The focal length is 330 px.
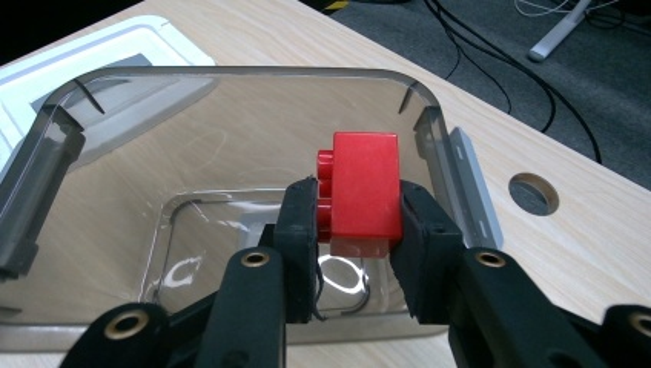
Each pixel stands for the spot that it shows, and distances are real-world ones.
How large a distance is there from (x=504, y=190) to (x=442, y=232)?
11.82 inches

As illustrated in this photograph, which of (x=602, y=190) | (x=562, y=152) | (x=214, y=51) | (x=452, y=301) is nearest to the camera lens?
(x=452, y=301)

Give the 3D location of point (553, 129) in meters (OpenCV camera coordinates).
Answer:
(0.865, -0.204, 1.254)

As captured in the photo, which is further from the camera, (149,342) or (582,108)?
(582,108)

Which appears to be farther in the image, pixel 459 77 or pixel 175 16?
pixel 459 77

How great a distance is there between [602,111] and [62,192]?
5.603ft

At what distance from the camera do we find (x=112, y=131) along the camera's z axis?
22.9 centimetres

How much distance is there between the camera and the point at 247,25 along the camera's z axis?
449 millimetres

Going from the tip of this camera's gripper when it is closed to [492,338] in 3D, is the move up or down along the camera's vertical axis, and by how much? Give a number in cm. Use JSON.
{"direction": "down", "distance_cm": 1.9}

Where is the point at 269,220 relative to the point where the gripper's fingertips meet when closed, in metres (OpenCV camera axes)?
(-0.058, 0.026, 0.187)

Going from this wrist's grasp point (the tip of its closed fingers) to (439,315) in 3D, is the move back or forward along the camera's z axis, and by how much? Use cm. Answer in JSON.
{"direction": "back", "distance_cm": 3.4}

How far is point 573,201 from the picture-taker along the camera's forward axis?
1.084ft

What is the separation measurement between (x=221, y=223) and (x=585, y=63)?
1.793 m

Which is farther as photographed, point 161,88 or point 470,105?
point 470,105

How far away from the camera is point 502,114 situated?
38.9 centimetres

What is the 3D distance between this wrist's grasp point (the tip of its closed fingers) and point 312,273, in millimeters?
40

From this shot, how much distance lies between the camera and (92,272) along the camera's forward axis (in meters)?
0.272

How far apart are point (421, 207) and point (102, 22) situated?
0.521m

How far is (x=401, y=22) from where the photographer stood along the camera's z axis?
5.057 ft

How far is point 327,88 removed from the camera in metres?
0.228

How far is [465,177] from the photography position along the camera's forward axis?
0.670 ft

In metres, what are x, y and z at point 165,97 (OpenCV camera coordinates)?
(-0.108, -0.058, 0.225)

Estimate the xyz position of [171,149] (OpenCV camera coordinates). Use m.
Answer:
(-0.123, -0.027, 0.266)

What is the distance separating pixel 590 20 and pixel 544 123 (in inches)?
32.61

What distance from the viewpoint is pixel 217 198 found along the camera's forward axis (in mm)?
309

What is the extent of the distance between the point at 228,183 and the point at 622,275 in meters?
0.362

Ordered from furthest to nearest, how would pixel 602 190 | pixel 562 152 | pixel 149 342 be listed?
pixel 562 152 → pixel 602 190 → pixel 149 342
